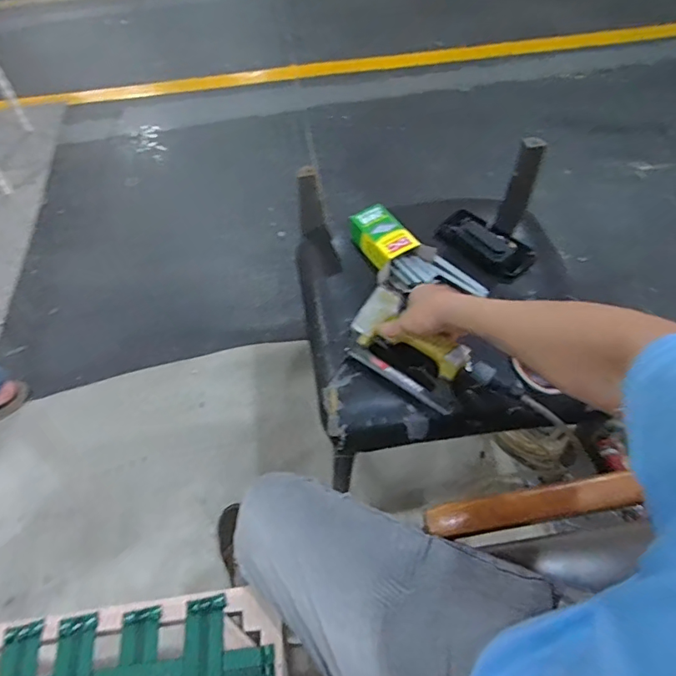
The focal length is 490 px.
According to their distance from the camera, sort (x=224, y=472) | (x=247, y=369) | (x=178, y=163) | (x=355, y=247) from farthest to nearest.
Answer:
(x=178, y=163)
(x=247, y=369)
(x=224, y=472)
(x=355, y=247)

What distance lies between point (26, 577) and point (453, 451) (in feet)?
3.131

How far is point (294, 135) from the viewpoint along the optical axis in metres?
1.808

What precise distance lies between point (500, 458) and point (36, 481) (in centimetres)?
105.6

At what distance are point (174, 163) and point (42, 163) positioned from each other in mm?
520

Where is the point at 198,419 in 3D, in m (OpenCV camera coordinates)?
(-0.346, 0.197, 1.218)

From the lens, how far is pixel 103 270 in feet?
5.212

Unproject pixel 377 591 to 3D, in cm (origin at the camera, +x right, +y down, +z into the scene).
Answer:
(3.9, 25.1, 51.6)

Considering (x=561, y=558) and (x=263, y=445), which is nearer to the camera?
(x=561, y=558)

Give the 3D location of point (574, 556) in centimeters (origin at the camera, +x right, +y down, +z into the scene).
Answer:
(29.4, 27.0, 65.3)

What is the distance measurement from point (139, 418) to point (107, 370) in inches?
8.38

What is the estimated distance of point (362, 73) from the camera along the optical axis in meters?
2.395

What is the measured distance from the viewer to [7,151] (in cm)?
189.0

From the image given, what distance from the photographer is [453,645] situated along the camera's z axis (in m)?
0.460

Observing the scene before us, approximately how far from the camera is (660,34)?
202.2cm

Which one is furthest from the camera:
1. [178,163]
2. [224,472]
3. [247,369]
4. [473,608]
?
[178,163]

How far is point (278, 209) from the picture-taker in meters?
1.689

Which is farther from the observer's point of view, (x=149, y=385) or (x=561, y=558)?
(x=149, y=385)

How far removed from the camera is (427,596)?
1.597ft

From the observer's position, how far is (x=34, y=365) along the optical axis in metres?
1.345

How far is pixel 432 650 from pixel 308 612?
14.5cm

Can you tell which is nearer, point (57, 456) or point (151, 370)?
point (57, 456)

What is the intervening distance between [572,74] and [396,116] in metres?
0.822
